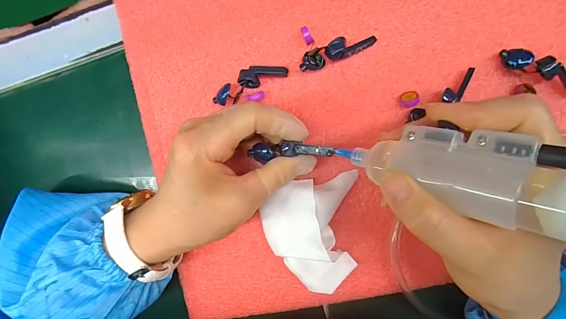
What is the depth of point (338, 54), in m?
0.21
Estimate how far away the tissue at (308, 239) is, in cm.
22.2
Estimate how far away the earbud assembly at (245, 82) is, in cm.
22.6
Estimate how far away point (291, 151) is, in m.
0.20
